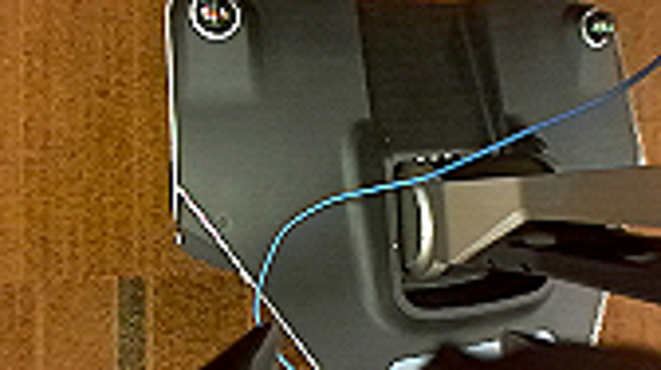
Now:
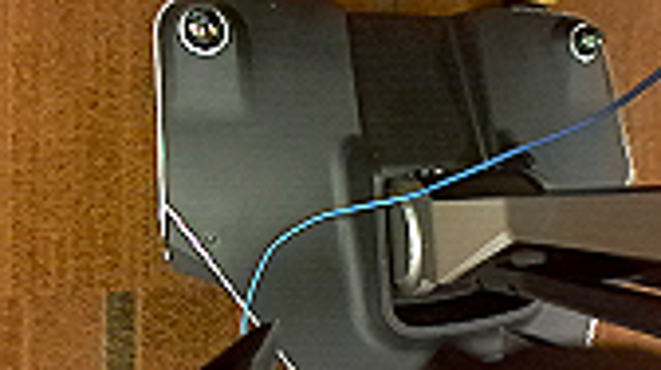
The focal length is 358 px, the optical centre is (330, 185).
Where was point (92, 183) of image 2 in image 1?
[103, 171]
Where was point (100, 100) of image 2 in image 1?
[109, 88]
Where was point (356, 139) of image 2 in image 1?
[366, 124]
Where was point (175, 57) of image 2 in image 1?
[186, 41]
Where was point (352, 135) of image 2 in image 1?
[362, 120]
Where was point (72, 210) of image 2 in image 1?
[84, 198]
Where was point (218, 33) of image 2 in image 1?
[230, 17]
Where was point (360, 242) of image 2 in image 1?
[370, 226]
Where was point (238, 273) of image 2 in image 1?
[249, 255]
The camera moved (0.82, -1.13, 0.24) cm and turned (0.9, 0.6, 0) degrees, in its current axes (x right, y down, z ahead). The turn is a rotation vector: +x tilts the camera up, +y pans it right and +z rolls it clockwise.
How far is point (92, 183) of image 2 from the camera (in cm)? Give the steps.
Match in image 1: (103, 171)
Lens distortion: small
With the camera's turn undone = (103, 171) rotated by (-0.9, -0.6, 0) degrees = (98, 177)
Parallax in x = 98 - 92 = 6 px, too small to triangulate
Depth by eye ≈ 61.9 cm
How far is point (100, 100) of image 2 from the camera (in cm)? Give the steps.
Match in image 1: (109, 88)
Lens distortion: small
With the camera's turn undone = (109, 88) rotated by (-0.9, -0.6, 0) degrees = (105, 93)
Parallax in y = 93 - 100 = -7 px, too small to triangulate
Depth by eye ≈ 62.6 cm
